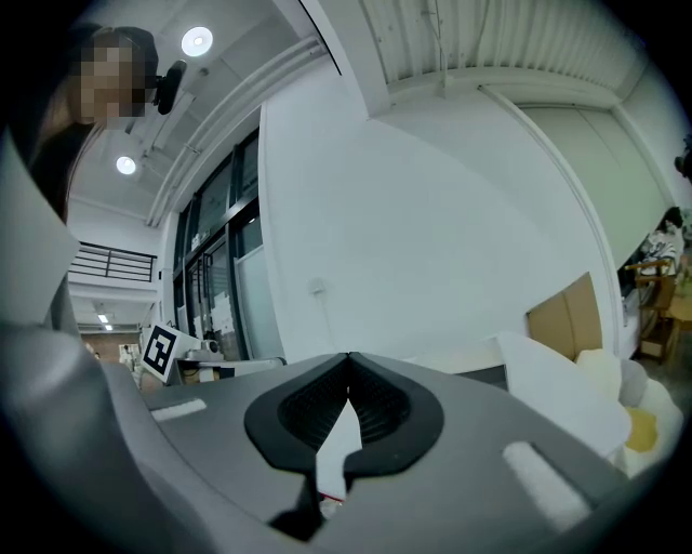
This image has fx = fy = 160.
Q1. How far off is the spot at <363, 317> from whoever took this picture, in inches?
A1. About 34.3 inches.

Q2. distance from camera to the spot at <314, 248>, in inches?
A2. About 40.6 inches.

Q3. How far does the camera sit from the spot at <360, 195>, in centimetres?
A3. About 96.6 centimetres.

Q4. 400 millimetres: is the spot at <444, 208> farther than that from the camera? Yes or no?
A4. Yes.

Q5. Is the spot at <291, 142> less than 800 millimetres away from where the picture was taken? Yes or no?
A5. No.

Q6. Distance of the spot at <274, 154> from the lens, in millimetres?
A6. About 1352 millimetres.

